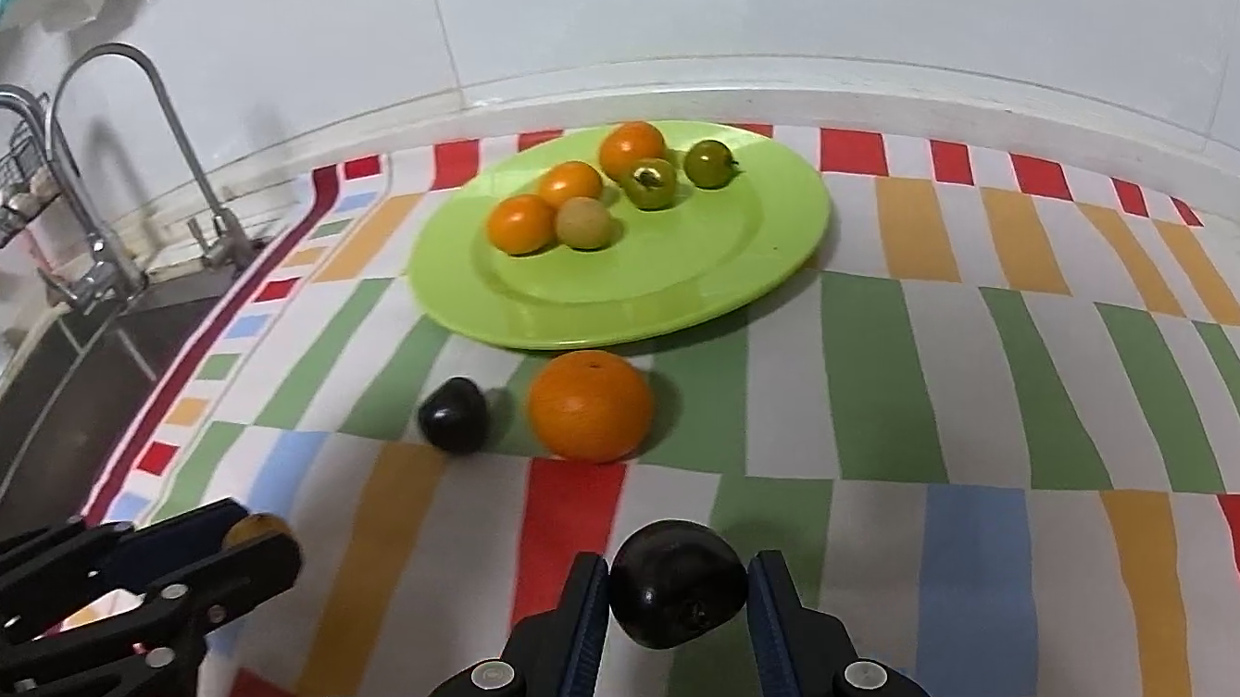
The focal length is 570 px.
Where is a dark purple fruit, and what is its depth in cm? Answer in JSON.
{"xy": [677, 582], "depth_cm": 10.8}
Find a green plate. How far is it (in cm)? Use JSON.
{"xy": [693, 261], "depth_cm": 26.0}
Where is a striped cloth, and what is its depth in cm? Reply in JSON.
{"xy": [1017, 432], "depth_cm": 18.6}
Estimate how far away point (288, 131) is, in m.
0.381
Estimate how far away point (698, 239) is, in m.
0.273
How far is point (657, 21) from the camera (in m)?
0.308
